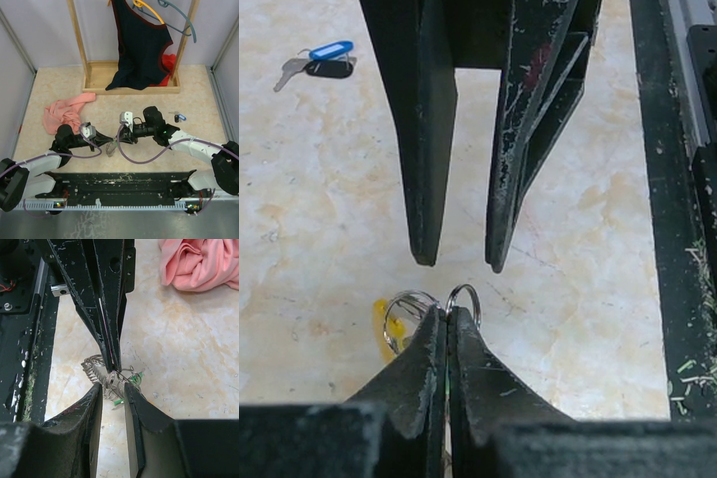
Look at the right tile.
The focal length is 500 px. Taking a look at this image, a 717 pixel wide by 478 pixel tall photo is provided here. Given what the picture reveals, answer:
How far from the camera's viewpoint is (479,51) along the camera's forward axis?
0.572ft

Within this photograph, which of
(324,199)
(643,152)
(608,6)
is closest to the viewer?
(324,199)

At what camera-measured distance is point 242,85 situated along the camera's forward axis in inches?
18.37

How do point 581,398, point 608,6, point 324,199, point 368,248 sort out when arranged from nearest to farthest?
1. point 581,398
2. point 368,248
3. point 324,199
4. point 608,6

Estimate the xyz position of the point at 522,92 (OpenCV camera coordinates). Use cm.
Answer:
(1.1, -3.8, 13.0)

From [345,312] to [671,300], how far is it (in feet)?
0.698

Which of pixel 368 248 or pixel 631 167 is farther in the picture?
pixel 631 167

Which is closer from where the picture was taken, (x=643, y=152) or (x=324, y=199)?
(x=324, y=199)

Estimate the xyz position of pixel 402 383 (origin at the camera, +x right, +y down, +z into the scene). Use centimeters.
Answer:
(-1.4, 2.6, 8.8)

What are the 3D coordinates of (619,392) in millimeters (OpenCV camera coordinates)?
(78, 85, 277)

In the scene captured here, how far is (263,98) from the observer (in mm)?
453

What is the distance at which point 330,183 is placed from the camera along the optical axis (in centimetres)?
38.1

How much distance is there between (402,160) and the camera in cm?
14.1

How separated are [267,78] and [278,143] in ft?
0.341

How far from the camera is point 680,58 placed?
0.494m

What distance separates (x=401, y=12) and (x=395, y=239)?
9.04 inches

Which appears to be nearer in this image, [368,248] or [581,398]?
[581,398]

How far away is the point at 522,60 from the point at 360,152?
0.977 ft

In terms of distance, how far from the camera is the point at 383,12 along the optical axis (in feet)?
0.417

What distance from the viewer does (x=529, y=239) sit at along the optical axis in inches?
13.66

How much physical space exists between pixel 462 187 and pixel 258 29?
0.334 m

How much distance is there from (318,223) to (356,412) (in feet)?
1.113

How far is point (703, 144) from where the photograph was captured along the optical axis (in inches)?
16.06
